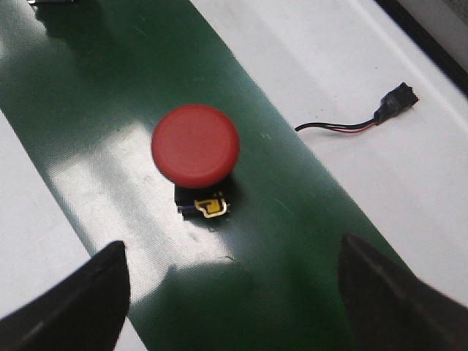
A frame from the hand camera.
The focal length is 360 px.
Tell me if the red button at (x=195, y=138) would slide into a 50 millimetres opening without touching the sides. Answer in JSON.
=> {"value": true}
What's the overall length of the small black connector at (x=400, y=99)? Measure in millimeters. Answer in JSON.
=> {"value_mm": 39}
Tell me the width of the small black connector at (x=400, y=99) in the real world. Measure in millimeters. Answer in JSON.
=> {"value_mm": 19}
